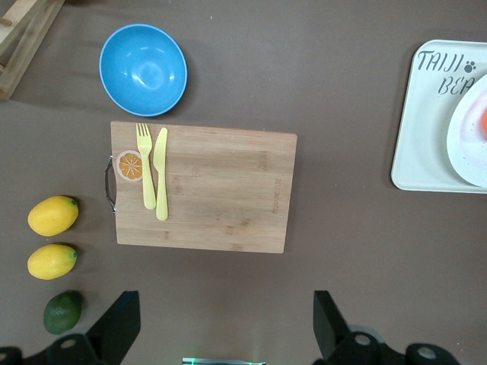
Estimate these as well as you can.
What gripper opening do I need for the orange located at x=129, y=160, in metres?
Roughly 0.046 m.
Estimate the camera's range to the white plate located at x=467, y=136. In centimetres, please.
Roughly 54.3 cm.
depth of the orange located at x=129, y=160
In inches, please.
Roughly 20.7 in.
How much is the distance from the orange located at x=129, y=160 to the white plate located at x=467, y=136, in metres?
Roughly 0.621 m.
